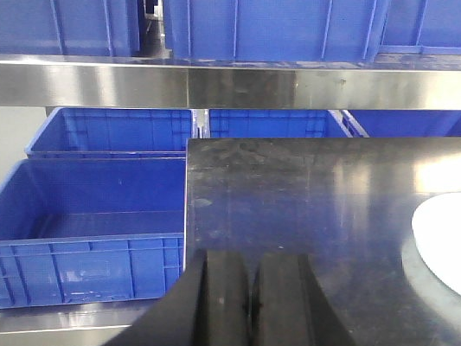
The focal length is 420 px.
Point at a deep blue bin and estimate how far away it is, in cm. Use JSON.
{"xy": [241, 29], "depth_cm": 58.2}
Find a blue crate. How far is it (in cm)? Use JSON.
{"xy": [78, 230], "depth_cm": 103.8}
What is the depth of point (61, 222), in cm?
105.8
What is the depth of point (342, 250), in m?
0.42
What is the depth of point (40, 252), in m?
0.78
